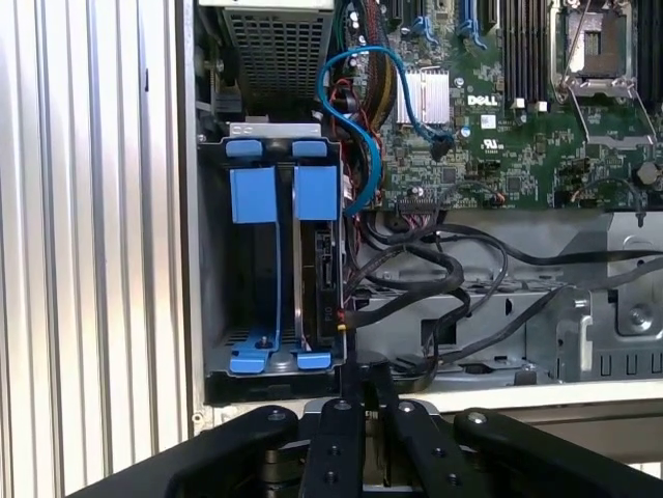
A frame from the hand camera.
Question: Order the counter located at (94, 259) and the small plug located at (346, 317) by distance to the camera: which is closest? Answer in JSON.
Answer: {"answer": "small plug"}

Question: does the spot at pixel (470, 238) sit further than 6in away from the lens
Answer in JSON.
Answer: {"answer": true}

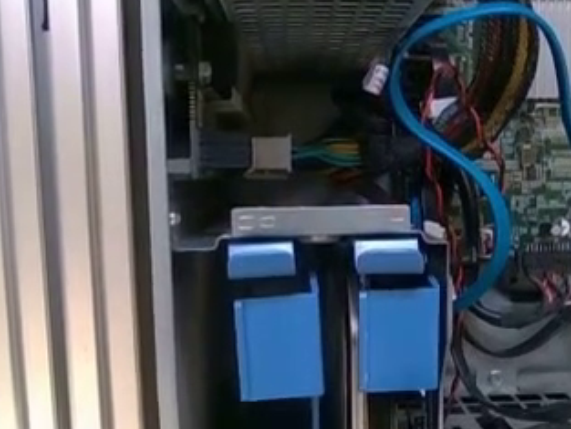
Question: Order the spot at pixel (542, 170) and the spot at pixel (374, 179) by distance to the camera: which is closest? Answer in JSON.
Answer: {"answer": "spot at pixel (374, 179)"}

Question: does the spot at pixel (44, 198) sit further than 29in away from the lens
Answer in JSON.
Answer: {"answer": false}

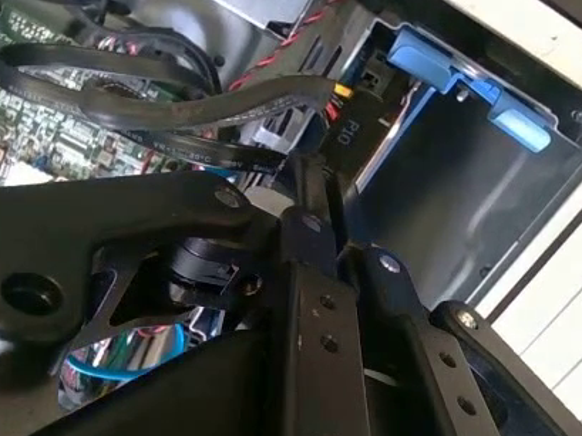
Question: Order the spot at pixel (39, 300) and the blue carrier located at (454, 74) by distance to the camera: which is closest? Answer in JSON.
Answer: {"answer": "spot at pixel (39, 300)"}

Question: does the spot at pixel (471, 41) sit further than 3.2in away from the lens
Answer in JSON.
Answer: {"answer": true}

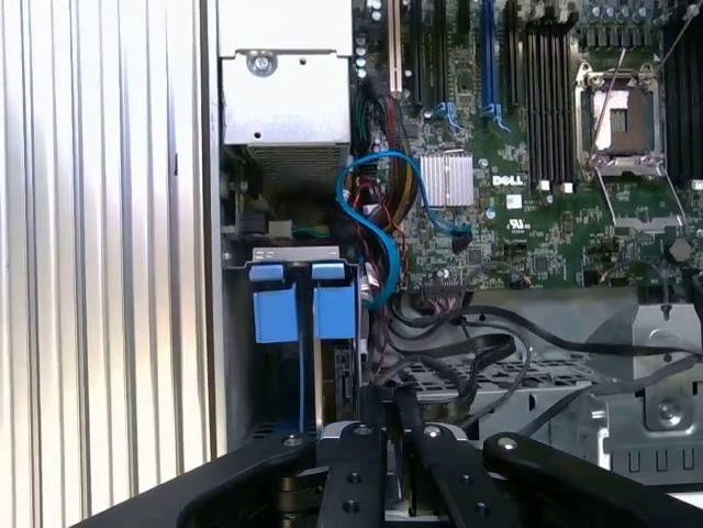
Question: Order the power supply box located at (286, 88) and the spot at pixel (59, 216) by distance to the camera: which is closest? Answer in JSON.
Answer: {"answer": "power supply box located at (286, 88)"}

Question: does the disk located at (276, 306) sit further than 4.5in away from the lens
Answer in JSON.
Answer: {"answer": true}

